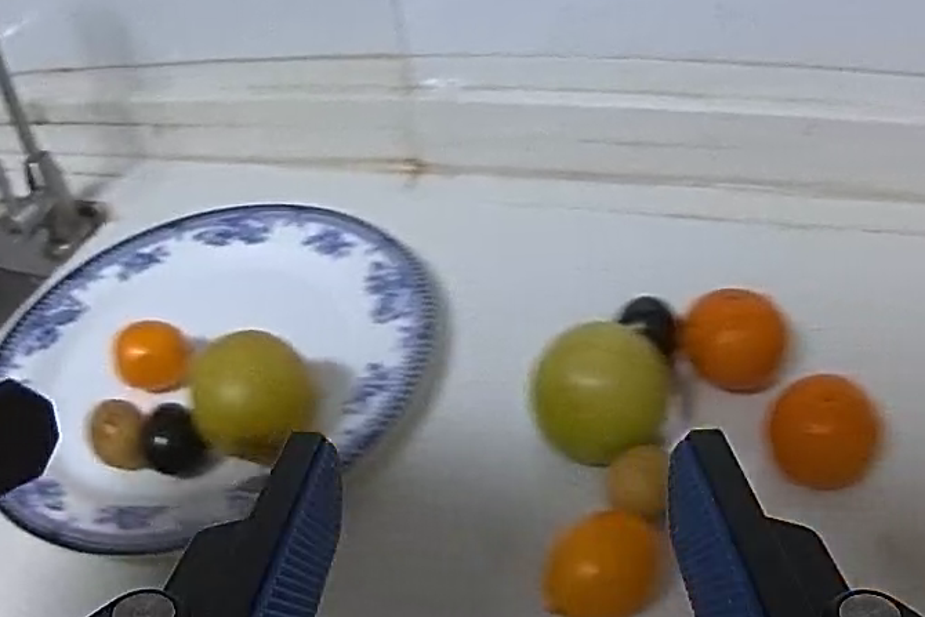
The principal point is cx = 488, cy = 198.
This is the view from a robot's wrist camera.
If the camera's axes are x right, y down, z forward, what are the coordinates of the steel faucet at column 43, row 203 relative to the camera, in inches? (-11.1, -0.5, 18.4)
